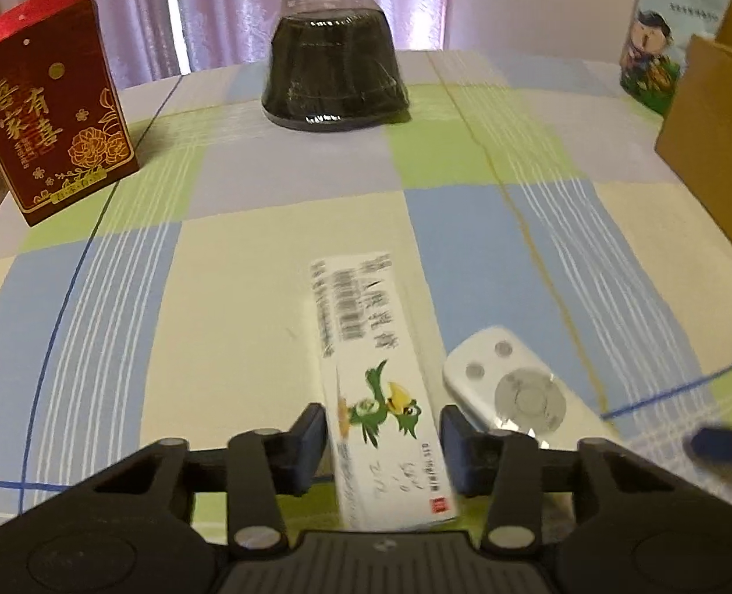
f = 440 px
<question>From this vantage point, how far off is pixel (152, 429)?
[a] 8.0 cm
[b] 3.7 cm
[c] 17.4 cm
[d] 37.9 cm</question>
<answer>c</answer>
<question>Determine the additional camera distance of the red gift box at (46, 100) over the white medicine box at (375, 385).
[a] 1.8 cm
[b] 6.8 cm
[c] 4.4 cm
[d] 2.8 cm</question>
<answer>b</answer>
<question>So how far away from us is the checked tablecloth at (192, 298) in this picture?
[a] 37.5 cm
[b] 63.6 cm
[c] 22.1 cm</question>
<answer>c</answer>
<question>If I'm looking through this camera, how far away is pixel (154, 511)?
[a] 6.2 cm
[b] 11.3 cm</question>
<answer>a</answer>
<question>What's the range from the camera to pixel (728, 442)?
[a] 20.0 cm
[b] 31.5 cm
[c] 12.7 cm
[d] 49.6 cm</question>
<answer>c</answer>
